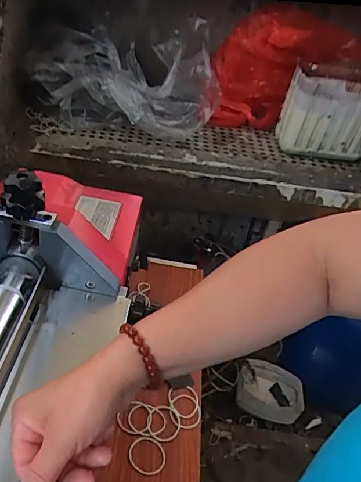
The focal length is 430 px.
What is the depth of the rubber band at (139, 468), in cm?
56.9
